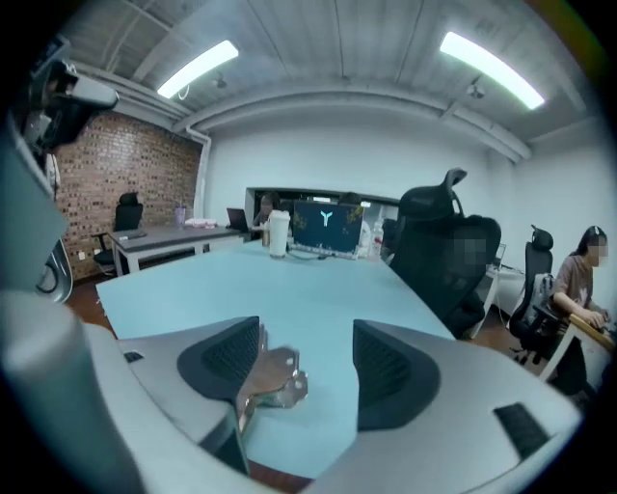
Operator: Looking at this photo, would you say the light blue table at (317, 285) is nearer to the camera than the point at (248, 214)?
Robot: yes
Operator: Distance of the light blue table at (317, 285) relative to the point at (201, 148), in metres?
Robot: around 3.290 m
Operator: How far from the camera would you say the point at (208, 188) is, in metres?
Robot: around 2.238 m
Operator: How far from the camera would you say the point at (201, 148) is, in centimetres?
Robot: around 206.9 cm
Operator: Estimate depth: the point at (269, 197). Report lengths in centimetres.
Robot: around 143.4 cm
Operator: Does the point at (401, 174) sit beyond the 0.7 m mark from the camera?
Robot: yes
